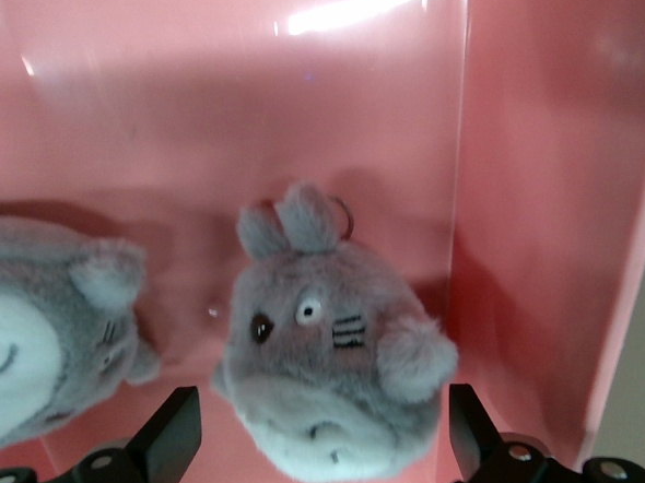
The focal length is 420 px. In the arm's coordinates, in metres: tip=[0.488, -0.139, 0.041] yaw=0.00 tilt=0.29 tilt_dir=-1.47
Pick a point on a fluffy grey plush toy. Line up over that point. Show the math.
Fluffy grey plush toy: at (333, 368)
Where the gripper would land: (324, 392)
Error right in the image ≈ 0.005 m
Error up in the image ≈ 0.028 m
Image right, in the arm's axes = (cos(yaw), sin(yaw)) = (cos(0.00), sin(0.00)) = (1.000, 0.000)
Image up, in the arm's axes = (-sin(yaw), cos(yaw)) = (0.000, 1.000)
Move = error right × image right + error up × image up = 0.005 × (1.000, 0.000) + 0.028 × (0.000, 1.000) = (0.005, 0.028) m
Target = tip + move = (0.488, -0.139) + (0.005, 0.028) = (0.493, -0.111) m
Length of the move = √(0.005² + 0.028²) = 0.028 m
Lined up to begin with (within 0.02 m)? 0.028 ≥ 0.02, so no
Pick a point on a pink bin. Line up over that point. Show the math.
Pink bin: at (492, 117)
Where the gripper would land: (324, 392)
Error right in the image ≈ 0.058 m
Error up in the image ≈ 0.101 m
Image right, in the arm's axes = (cos(yaw), sin(yaw)) = (cos(0.00), sin(0.00)) = (1.000, 0.000)
Image up, in the arm's axes = (-sin(yaw), cos(yaw)) = (0.000, 1.000)
Move = error right × image right + error up × image up = 0.058 × (1.000, 0.000) + 0.101 × (0.000, 1.000) = (0.058, 0.101) m
Target = tip + move = (0.488, -0.139) + (0.058, 0.101) = (0.546, -0.038) m
Length of the move = √(0.058² + 0.101²) = 0.116 m
Lined up to begin with (within 0.02 m)? 0.116 ≥ 0.02, so no
